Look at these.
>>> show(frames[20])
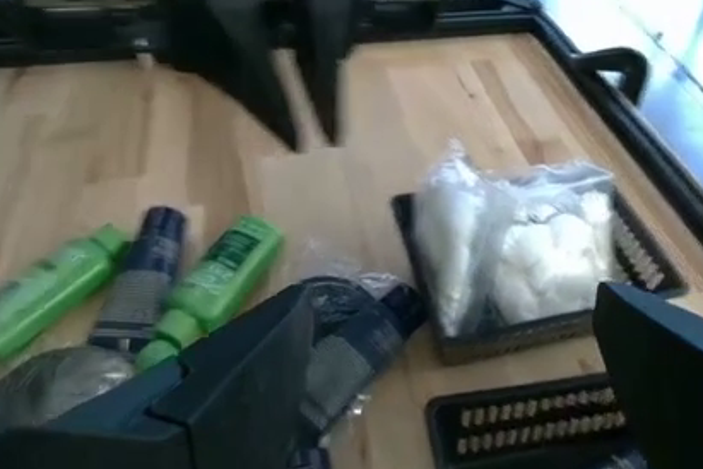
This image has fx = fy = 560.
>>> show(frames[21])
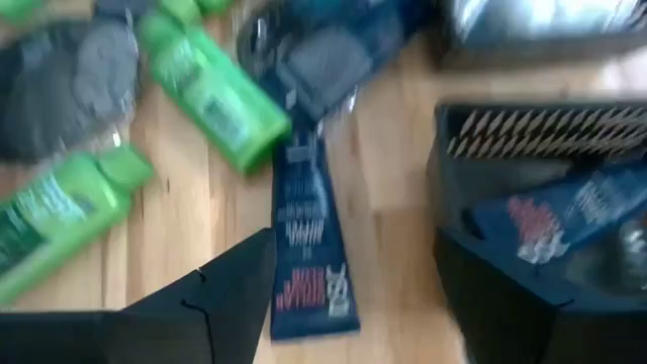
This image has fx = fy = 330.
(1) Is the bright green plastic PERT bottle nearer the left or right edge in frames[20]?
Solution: left
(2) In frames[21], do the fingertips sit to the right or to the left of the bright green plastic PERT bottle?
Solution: right
